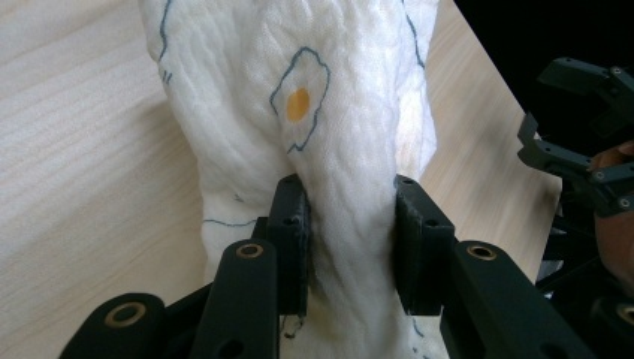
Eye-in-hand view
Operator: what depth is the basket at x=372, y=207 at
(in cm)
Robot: I'd need a view that shows the basket, and this one doesn't.
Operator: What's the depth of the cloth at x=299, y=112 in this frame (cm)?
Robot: 9.2 cm
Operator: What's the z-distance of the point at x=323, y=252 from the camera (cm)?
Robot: 8.8 cm
